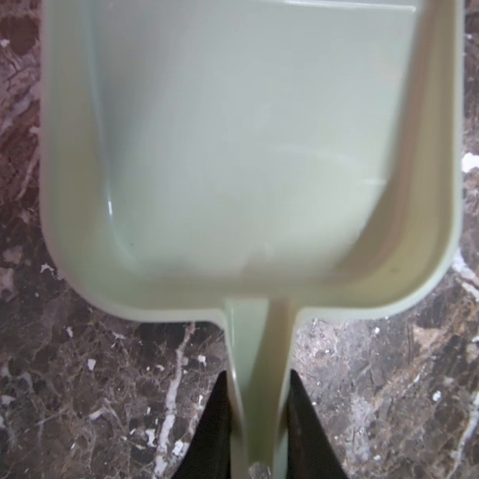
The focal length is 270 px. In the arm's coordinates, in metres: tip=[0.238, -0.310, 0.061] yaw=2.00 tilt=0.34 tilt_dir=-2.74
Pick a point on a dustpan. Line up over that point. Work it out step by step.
Dustpan: at (251, 135)
Going straight down, the gripper lands at: (256, 387)
Offset right in the picture: about -0.001 m
Offset up in the picture: about 0.083 m
Picture right, in the arm's axes = (cos(yaw), sin(yaw)) = (cos(2.00), sin(2.00)) = (-0.416, 0.909)
Picture up, in the arm's axes = (-sin(yaw), cos(yaw)) = (-0.909, -0.416)
Move = offset right * picture right + offset up * picture up = -0.001 * (-0.416, 0.909) + 0.083 * (-0.909, -0.416) = (-0.075, -0.035) m
Target = tip + move = (0.238, -0.310) + (-0.075, -0.035) = (0.163, -0.345) m
Length of the move = sqrt((-0.075)^2 + (-0.035)^2) = 0.083 m
Lined up before the move (within 0.02 m)? 0.083 >= 0.02, so no
